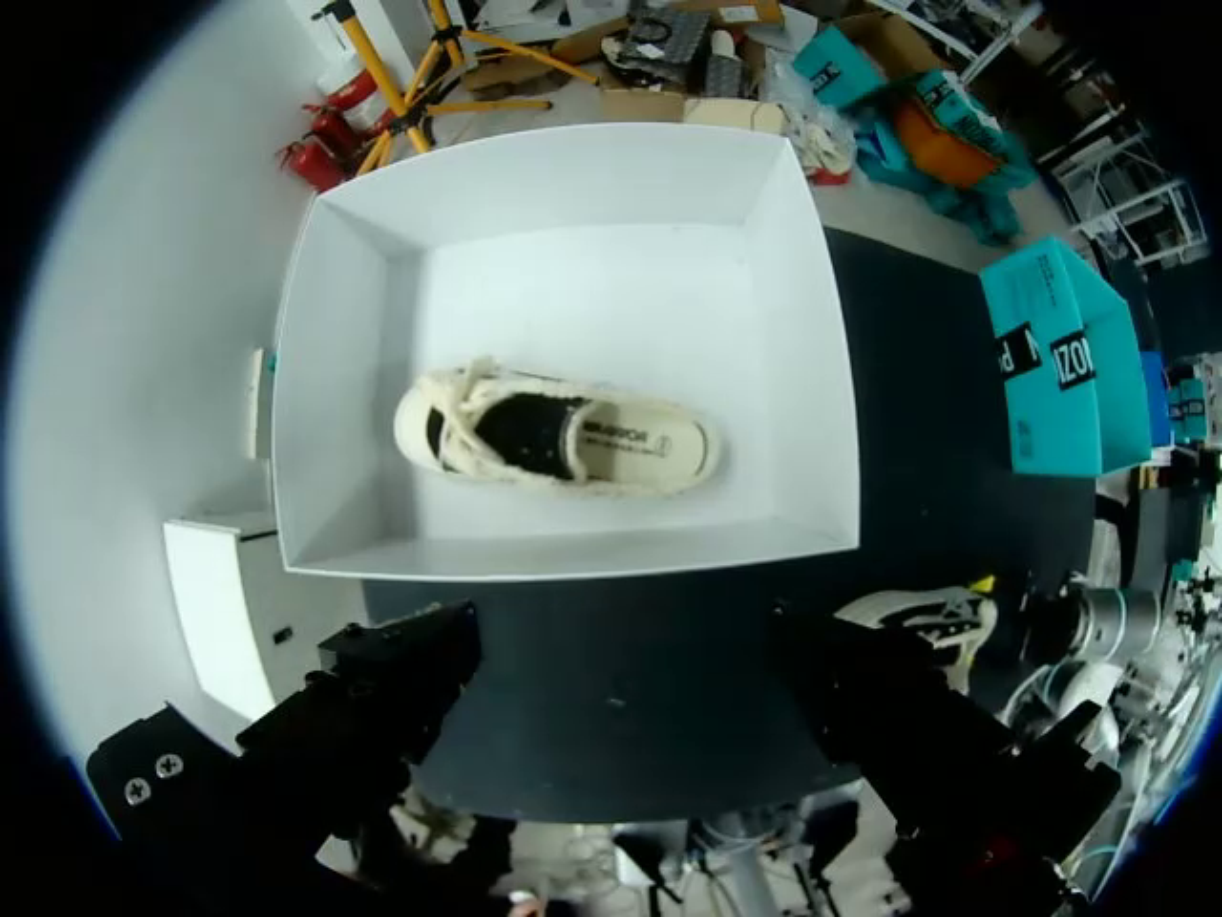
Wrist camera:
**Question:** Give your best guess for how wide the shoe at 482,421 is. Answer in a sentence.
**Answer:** To grasp the shoe at 482,421, the gripper must open about 7.2 centimetres.

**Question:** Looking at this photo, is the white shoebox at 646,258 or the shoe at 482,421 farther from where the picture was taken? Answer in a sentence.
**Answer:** Between the white shoebox at 646,258 and the shoe at 482,421, the more distant from the lens is the white shoebox.

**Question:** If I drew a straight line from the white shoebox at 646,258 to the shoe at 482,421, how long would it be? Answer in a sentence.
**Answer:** The distance from the white shoebox at 646,258 to the shoe at 482,421 is 21.3 centimetres.

